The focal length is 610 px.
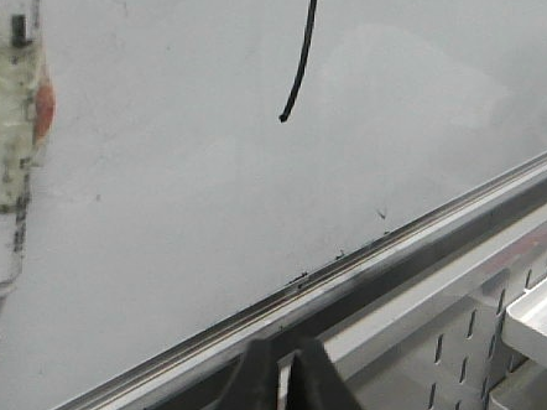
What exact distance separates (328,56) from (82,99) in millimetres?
102

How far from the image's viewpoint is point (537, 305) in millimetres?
495

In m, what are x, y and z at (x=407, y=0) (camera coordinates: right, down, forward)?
(0.057, -0.087, 0.261)

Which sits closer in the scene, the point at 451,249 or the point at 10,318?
the point at 10,318

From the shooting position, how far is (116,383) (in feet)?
0.721

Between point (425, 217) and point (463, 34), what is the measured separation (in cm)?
9.5

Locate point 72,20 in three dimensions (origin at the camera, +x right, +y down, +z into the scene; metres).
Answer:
(-0.055, -0.050, 0.169)

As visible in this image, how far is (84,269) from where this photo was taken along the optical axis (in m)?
0.195

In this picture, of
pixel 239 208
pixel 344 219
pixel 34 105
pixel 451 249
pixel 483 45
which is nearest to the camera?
pixel 34 105

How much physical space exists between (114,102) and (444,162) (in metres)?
0.197

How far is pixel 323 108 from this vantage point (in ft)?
0.808

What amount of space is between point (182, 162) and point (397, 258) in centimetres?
15.1

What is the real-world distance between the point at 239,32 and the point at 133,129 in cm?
5.0

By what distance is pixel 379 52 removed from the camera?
259 millimetres

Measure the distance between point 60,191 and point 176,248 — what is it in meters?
0.050

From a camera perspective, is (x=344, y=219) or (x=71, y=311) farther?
(x=344, y=219)

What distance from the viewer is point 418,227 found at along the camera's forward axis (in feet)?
1.065

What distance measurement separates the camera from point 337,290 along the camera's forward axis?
28.8 centimetres

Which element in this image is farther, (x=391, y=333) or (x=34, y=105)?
(x=391, y=333)

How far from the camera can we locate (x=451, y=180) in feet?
1.098

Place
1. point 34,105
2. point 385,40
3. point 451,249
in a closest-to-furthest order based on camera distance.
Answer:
1. point 34,105
2. point 385,40
3. point 451,249

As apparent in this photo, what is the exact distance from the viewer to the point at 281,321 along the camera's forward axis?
0.872 ft

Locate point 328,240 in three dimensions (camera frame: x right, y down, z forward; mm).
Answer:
(25, 16, 276)
